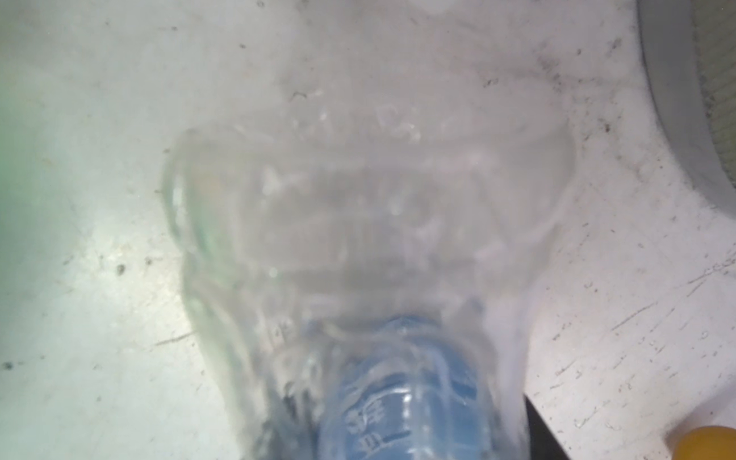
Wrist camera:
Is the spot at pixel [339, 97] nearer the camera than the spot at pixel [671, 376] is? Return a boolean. true
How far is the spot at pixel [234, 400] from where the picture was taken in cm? 12.0cm
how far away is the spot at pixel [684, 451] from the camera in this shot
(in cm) 16.1cm
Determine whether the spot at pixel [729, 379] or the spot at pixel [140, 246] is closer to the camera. the spot at pixel [140, 246]
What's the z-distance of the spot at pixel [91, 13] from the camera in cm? 8.4cm
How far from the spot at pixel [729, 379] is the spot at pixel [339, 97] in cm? 21.4cm
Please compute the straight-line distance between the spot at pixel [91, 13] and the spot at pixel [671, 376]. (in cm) 22.9cm
